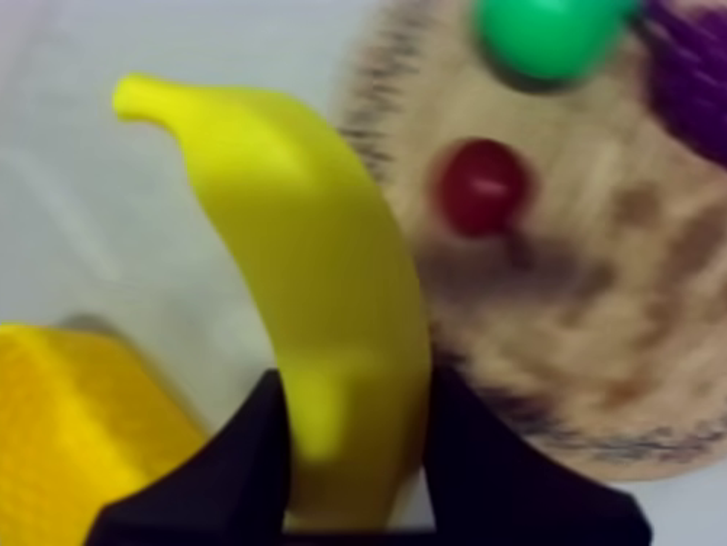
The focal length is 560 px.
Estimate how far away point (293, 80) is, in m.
0.352
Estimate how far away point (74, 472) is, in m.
0.286
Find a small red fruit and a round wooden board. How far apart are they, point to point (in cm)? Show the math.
Small red fruit: at (486, 177), depth ≈ 27.1 cm
Round wooden board: at (639, 340), depth ≈ 29.3 cm
Difference in the image plane ≈ 13.2 cm
Depth difference = 29.3 - 27.1 = 2.2 cm
Total distance = √(difference in the image plane² + depth difference²) = √(13.2² + 2.2²) = 13.4 cm
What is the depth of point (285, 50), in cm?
35.2
